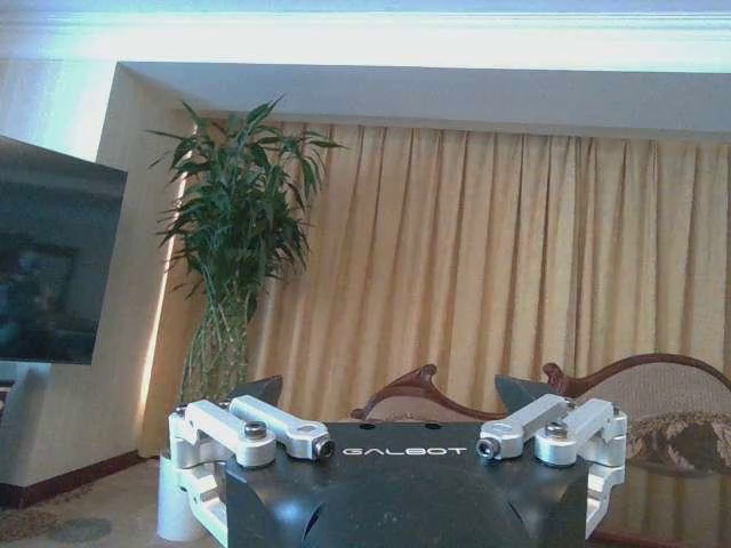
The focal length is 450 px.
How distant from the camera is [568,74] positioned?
6.625 feet

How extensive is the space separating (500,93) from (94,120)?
2.106m

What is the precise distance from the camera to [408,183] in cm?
286.0

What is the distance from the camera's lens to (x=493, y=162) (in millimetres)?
2792

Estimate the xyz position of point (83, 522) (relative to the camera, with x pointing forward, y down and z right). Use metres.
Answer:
(2.023, 1.101, -1.284)

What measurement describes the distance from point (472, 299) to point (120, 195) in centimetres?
196.5

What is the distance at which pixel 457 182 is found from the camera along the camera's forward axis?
9.208ft

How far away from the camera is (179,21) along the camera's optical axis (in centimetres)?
231.1

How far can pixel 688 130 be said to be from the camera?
8.114 ft

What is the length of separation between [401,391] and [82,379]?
169.8cm

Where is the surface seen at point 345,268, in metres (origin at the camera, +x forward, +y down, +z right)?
(2.836, -0.069, -0.136)

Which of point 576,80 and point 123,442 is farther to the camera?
point 123,442

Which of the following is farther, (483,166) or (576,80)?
(483,166)

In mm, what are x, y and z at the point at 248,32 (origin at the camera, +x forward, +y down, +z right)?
(2248, -1245, -597)

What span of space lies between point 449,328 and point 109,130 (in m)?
2.179

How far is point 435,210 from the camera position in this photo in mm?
2810

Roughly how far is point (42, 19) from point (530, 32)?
252.3 cm

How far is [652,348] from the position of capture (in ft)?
8.087

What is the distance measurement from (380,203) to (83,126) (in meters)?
1.689

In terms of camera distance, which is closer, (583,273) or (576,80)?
(576,80)

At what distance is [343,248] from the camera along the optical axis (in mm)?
2855
